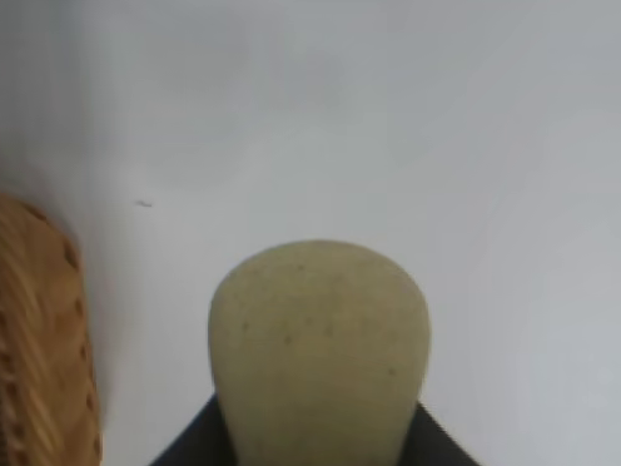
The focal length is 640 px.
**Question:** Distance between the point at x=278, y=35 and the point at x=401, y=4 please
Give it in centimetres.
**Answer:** 4.9

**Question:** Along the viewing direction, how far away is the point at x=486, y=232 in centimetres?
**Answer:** 26.2

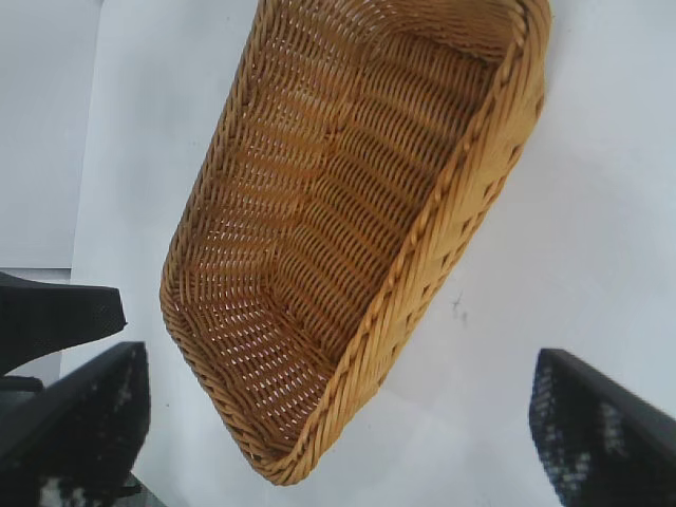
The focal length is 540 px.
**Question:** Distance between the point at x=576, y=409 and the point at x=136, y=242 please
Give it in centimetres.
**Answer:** 53.1

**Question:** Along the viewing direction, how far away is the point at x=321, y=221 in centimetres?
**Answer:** 38.7

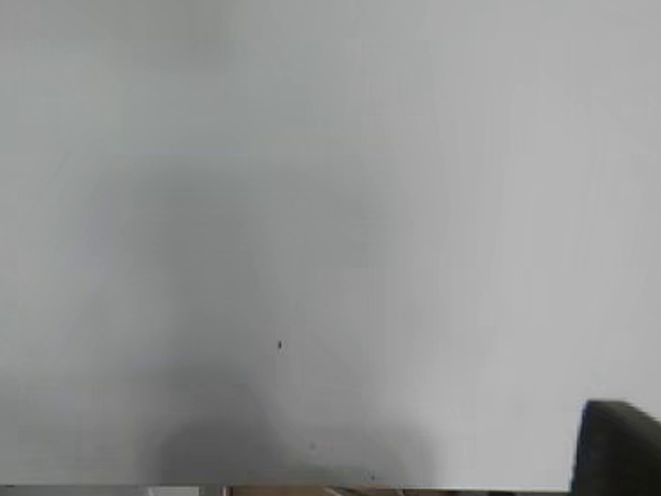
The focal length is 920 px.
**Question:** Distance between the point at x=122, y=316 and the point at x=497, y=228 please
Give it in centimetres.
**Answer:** 11.3

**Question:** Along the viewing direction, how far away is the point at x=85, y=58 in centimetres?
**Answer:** 24.5

